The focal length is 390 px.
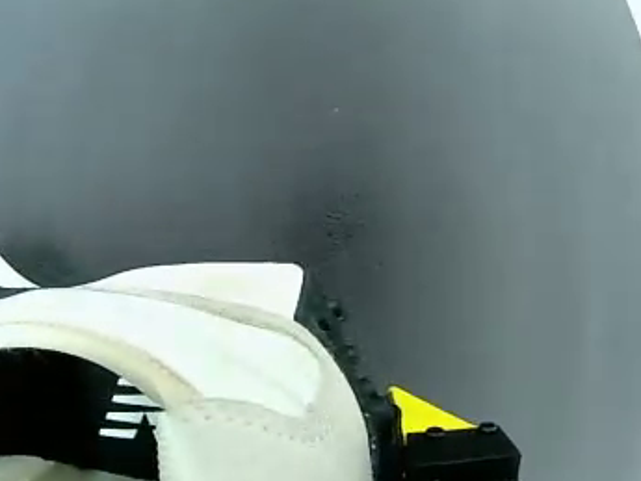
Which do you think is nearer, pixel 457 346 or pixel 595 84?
pixel 457 346

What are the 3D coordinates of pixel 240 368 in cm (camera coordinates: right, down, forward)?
(-1.6, 2.5, 7.4)

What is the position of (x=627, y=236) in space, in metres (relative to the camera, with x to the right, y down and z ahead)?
(0.230, -0.003, 0.231)

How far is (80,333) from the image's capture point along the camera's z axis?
2.73 inches

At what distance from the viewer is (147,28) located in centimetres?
20.9

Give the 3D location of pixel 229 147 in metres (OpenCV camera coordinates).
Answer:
(-0.051, -0.051, 0.209)

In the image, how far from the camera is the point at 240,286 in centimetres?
11.7

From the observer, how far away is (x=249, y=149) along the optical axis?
210 millimetres

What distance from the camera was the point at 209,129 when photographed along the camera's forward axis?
0.686 ft

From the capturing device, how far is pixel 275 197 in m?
0.21

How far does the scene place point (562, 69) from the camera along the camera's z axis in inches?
9.22

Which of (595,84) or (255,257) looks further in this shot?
(595,84)

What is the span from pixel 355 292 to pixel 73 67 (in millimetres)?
232

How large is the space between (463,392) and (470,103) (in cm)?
18.0

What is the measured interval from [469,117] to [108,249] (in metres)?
0.23

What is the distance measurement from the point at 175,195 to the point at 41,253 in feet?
0.32

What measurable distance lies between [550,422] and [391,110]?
0.23 m

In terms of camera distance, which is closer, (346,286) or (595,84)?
(346,286)

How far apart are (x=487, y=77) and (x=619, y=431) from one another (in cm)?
29.8

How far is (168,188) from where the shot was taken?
0.673 ft

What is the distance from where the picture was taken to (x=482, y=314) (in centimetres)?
21.7
